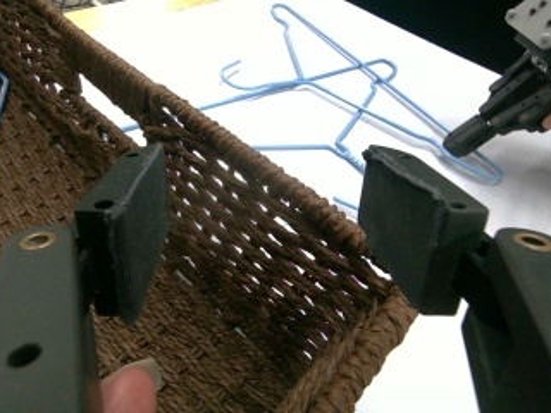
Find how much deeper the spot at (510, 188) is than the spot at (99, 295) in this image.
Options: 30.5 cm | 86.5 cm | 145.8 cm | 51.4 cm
30.5 cm
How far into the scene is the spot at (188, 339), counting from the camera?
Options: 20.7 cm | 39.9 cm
20.7 cm
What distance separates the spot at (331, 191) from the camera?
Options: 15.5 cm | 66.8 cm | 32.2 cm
32.2 cm
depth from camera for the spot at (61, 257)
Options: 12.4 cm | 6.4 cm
6.4 cm
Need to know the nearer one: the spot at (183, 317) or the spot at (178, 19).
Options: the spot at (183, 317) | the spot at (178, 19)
the spot at (183, 317)
